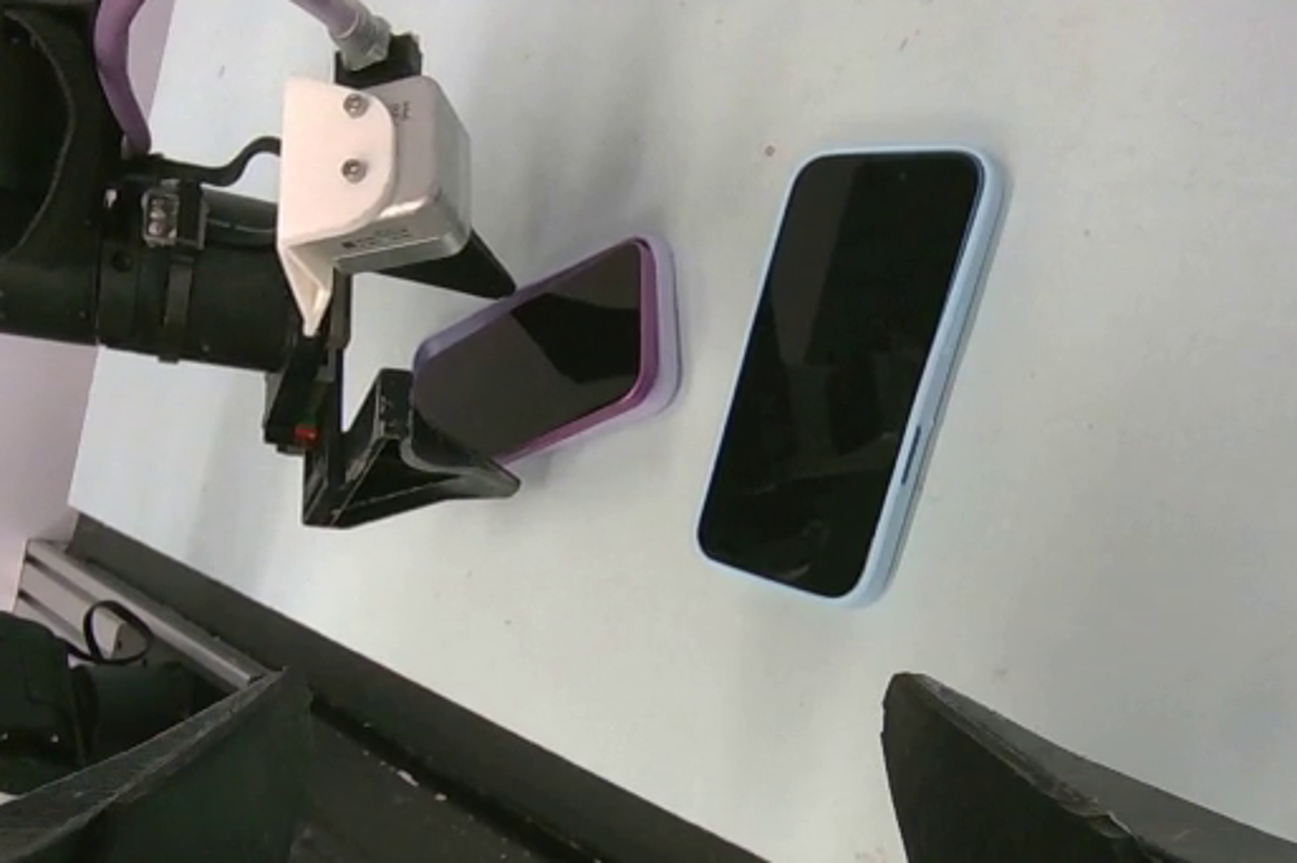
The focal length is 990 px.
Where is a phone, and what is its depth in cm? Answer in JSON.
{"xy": [881, 248], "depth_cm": 31.6}
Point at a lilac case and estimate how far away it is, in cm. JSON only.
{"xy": [657, 382], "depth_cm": 37.5}
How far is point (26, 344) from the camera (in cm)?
75.5
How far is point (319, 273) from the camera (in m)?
0.282
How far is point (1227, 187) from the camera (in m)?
0.260
